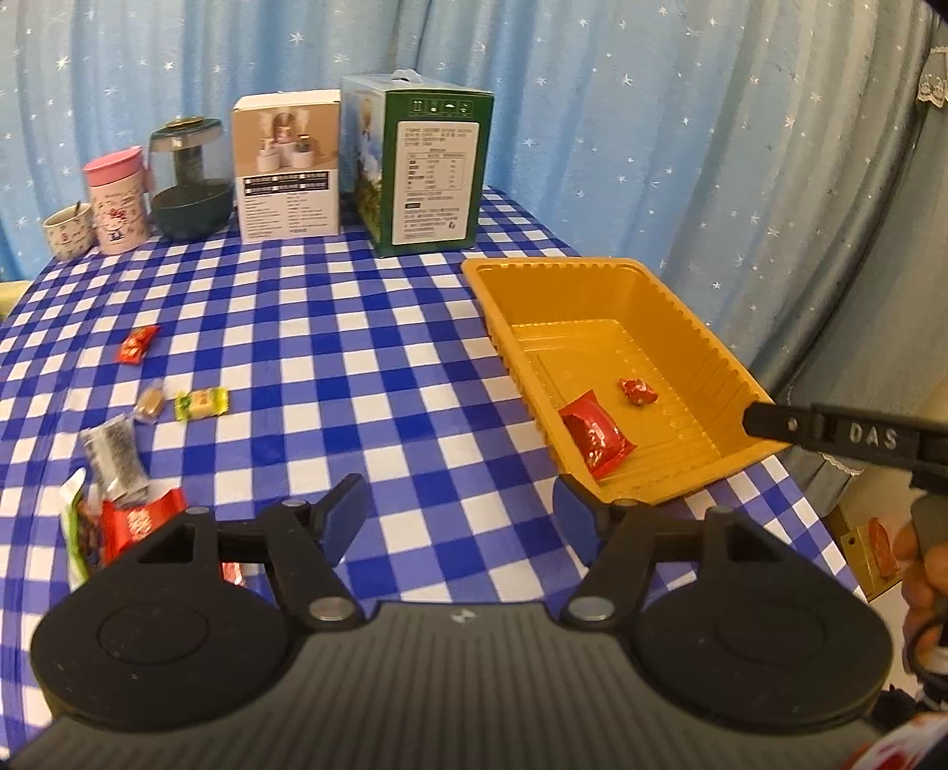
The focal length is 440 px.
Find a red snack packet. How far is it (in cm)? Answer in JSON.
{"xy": [604, 448], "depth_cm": 30.7}
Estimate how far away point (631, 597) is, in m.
0.061
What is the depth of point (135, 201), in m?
0.459
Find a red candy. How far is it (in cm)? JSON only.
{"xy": [637, 391], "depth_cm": 36.5}
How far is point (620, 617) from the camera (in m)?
0.056
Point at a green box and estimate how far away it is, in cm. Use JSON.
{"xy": [413, 143], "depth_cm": 42.4}
